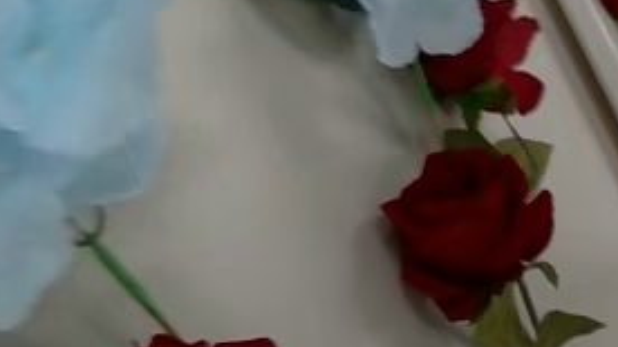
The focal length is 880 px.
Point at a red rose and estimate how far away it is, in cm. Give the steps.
Pixel: (460, 231)
Endpoints: (410, 286), (518, 167)
Size in the image = √((518 − 410)² + (286 − 167)²) = 161 px
True size ≈ 8.4 cm
Distance from the camera = focal length × true size / size in the image = 880 × 8.4 / 161 = 45.9 cm
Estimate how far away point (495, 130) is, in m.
0.630
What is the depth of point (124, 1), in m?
0.225
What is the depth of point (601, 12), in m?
0.891
